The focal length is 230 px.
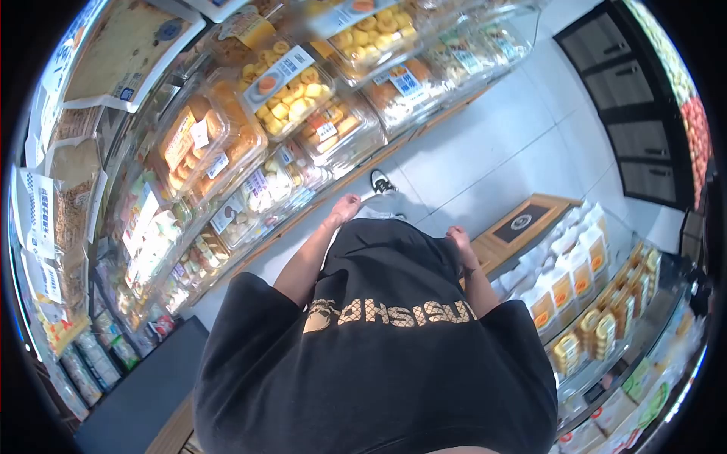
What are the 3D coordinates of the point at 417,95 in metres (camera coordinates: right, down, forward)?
(0.123, -0.343, 0.509)

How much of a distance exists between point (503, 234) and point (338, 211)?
3.214 feet

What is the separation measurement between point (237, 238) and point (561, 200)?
1.441m

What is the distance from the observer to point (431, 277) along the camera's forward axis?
33.4 cm

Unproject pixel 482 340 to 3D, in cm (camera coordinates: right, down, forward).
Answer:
(13.7, 13.2, 23.6)

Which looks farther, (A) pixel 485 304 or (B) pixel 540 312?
(B) pixel 540 312

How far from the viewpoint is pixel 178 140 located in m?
0.262

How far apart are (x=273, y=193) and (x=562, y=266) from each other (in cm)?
95.7

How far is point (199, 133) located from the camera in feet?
0.840

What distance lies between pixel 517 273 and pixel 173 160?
1.061 metres

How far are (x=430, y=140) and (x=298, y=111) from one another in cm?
99.1

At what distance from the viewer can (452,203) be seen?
131.6cm

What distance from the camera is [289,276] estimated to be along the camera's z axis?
1.259 ft

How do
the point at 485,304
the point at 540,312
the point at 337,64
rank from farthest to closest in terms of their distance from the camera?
the point at 540,312, the point at 485,304, the point at 337,64

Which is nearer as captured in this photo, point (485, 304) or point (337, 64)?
point (337, 64)

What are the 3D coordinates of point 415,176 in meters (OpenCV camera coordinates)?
(0.263, -0.312, 1.281)

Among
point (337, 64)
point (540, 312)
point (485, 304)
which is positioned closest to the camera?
point (337, 64)

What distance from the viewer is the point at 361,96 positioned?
533 mm

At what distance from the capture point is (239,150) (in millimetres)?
337

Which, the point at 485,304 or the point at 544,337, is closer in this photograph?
the point at 485,304

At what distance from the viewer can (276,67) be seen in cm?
34.2

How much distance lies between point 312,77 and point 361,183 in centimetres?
92.2

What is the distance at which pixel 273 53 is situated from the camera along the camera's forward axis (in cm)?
34.5
